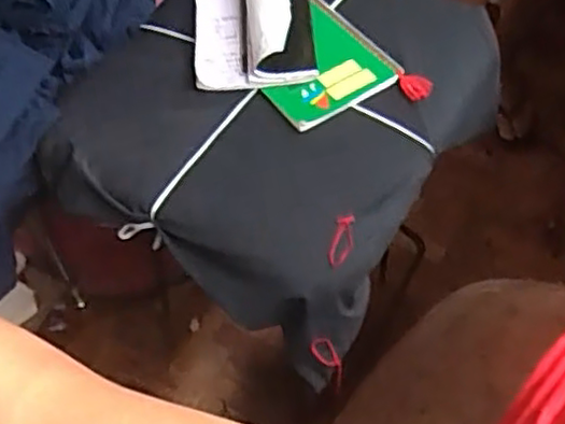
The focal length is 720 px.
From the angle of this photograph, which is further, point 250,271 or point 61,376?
point 250,271

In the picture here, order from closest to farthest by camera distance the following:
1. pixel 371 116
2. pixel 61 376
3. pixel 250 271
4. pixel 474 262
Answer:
pixel 61 376 < pixel 250 271 < pixel 371 116 < pixel 474 262

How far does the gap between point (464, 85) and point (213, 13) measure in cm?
31.8

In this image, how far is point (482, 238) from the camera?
152.3 centimetres

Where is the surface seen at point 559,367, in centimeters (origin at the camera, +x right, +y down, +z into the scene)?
(16.4, 9.2, 44.1)

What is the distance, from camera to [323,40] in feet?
2.893

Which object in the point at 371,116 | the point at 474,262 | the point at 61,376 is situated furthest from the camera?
the point at 474,262

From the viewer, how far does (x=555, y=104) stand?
1.635 m

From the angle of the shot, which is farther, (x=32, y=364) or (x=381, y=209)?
(x=381, y=209)

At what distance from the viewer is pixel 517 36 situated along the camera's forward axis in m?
1.642

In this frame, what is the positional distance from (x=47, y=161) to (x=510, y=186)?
1.094 meters

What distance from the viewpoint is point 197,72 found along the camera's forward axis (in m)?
0.835

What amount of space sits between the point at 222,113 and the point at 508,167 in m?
0.964

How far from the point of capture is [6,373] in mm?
294

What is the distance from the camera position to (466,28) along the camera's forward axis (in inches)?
34.82

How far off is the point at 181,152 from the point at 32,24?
0.739 ft

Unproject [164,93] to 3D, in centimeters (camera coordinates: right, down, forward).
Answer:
(-13.7, -13.8, 82.3)

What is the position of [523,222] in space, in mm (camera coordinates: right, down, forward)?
(507, 19, 1542)

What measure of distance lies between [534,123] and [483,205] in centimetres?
24.5

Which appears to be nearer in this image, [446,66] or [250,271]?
[250,271]

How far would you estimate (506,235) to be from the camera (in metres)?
1.533

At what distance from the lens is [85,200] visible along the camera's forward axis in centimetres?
78.4

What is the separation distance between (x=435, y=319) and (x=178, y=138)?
61.4 centimetres
